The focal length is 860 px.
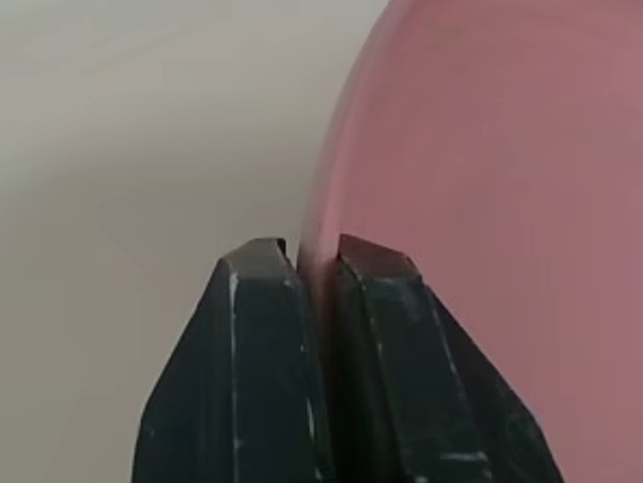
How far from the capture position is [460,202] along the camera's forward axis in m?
0.140

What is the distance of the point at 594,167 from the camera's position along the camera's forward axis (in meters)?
0.174

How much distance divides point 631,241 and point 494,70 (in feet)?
0.167

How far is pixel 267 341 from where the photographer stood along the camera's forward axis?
0.241ft

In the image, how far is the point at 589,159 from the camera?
0.570 feet

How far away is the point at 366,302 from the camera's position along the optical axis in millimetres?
79

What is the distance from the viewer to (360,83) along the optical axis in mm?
112

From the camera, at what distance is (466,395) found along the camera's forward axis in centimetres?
7.1

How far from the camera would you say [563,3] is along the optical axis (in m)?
0.171

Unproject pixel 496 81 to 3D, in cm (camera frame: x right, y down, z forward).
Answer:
(3.1, -2.9, 15.3)

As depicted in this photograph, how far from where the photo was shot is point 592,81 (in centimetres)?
17.8

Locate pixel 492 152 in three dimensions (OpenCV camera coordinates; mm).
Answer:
(29, -15, 150)

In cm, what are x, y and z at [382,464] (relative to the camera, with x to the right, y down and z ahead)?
(0.4, 1.7, 6.6)

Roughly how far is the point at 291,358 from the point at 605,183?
0.121 meters
